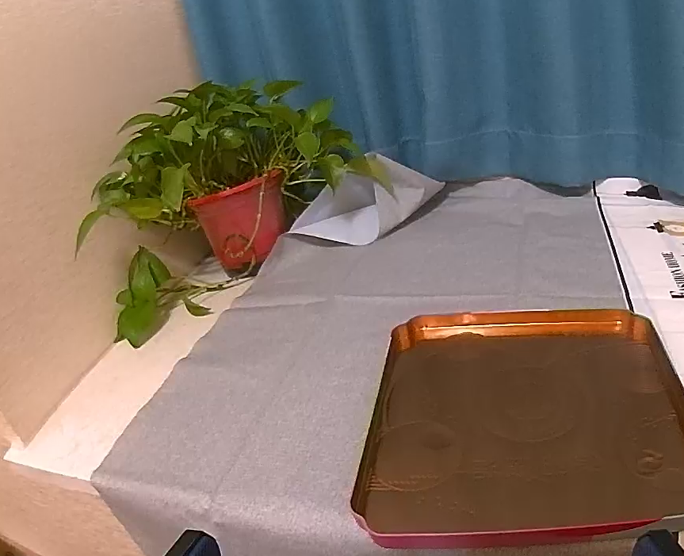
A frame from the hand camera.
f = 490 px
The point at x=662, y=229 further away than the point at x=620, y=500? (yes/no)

Yes

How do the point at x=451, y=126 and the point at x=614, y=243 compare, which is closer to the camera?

The point at x=614, y=243

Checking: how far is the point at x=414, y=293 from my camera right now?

22.2 inches

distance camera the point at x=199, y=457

15.7 inches

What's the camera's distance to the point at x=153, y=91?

29.5 inches

